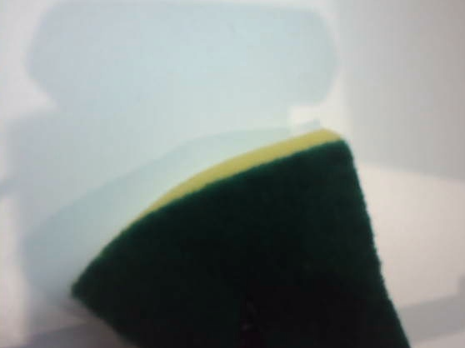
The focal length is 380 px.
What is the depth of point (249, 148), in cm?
10.7
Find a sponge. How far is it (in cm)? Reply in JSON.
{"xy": [261, 242], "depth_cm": 7.9}
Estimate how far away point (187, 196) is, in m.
0.078
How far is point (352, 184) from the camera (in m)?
0.085
